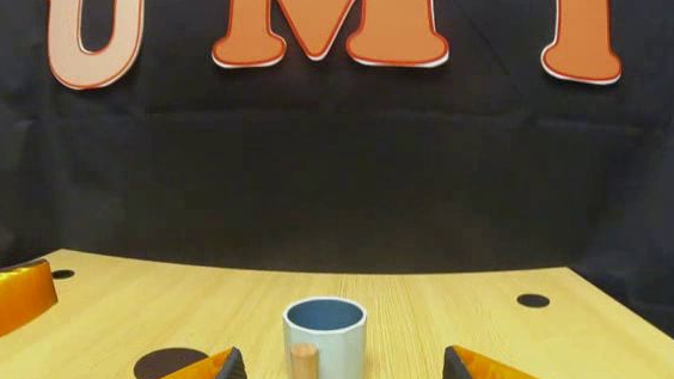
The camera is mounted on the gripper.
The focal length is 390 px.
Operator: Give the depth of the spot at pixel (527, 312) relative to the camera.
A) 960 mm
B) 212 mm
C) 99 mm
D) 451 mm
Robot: D)
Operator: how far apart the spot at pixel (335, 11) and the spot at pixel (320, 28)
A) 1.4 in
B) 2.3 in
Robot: A)
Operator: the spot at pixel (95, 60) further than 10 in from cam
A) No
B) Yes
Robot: B)
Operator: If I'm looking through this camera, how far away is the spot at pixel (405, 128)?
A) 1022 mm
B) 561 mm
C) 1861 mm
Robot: B)
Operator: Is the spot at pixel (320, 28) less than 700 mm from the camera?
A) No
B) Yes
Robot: B)
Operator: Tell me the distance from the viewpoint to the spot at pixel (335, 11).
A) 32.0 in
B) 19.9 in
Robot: B)
